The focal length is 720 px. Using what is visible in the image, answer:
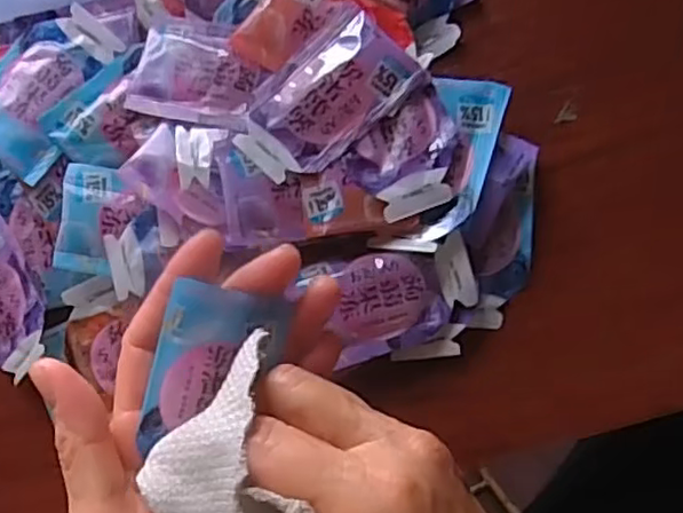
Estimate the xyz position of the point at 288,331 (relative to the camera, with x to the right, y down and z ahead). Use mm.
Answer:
(-19, 27, 253)

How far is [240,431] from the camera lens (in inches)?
8.20

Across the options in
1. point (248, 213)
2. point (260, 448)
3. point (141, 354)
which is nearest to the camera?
point (260, 448)

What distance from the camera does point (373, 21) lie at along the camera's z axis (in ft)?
1.078

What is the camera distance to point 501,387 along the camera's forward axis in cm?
32.2

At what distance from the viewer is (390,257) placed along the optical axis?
31.4 centimetres

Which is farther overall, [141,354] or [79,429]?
[141,354]

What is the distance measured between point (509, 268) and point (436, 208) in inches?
1.67

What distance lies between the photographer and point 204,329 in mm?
240

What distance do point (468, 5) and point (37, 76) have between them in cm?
19.4

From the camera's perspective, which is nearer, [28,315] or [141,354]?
[141,354]

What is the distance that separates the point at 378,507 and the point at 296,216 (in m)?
0.143

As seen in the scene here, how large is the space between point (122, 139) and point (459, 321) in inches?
6.66

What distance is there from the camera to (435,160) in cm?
31.8

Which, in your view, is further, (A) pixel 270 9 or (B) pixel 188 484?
(A) pixel 270 9

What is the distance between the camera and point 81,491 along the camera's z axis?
212mm

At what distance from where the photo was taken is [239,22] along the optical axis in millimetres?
335

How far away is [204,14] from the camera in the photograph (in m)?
0.341

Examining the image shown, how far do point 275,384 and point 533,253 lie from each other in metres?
0.150

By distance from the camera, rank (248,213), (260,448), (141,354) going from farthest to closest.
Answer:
(248,213) → (141,354) → (260,448)

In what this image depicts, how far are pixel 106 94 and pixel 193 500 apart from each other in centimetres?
19.9

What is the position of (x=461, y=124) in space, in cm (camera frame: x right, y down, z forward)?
(4.9, -5.4, 32.3)

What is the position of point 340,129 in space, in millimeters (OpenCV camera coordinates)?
(-2, -52, 318)
